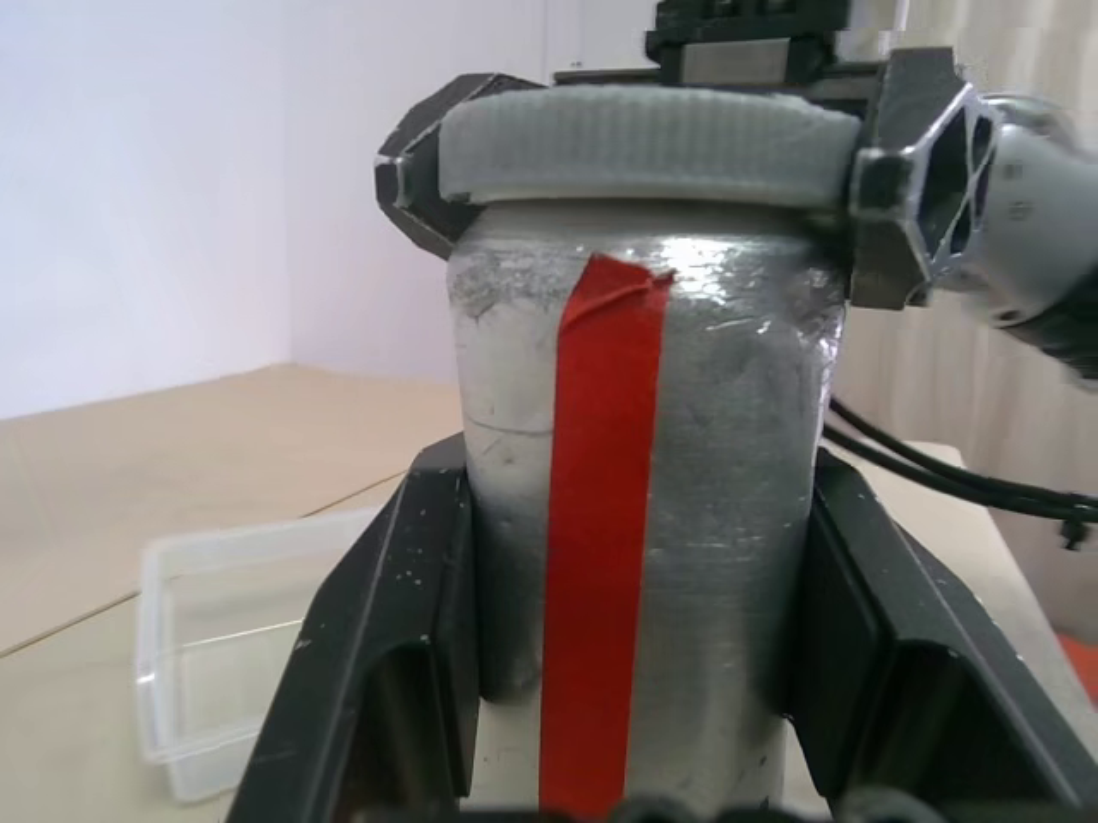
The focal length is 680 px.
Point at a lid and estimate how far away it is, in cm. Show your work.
Pixel: (573, 141)
Edge pixels: (442, 143), (855, 148)
Size in the image = sqrt((855 - 442)^2 + (148 - 143)^2) = 413 px
Physical size: about 3.9 cm
Distance from the camera = focal length * physical size / size in the image = 680 * 3.9 / 413 = 6.4 cm
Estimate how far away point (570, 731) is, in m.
0.07
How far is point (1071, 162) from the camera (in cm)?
19.7
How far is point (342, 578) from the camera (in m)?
0.07
